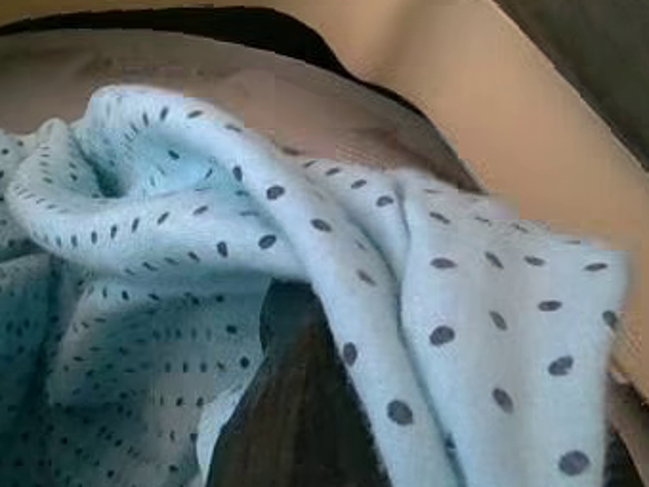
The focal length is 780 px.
<question>Find the depth of the surface at 359,94. [cm] Just the number.</question>
<answer>35.0</answer>
<question>ok so the surface at 609,18 and the surface at 119,27, which one is further away from the camera in this shot</question>
<answer>surface at 119,27</answer>
<question>Please tell me the depth of the surface at 159,268 as seen from the camera. [cm] Just the number.</question>
<answer>9.2</answer>
<question>At what distance from the camera does the surface at 151,482 appear (cm)? Just the number.</question>
<answer>12.2</answer>
